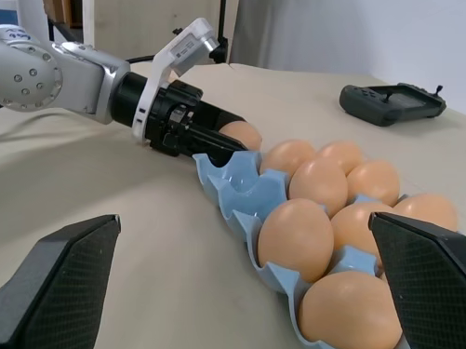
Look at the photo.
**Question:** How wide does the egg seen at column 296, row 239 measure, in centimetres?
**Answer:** 4.1 cm.

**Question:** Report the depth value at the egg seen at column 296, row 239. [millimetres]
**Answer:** 200 mm.

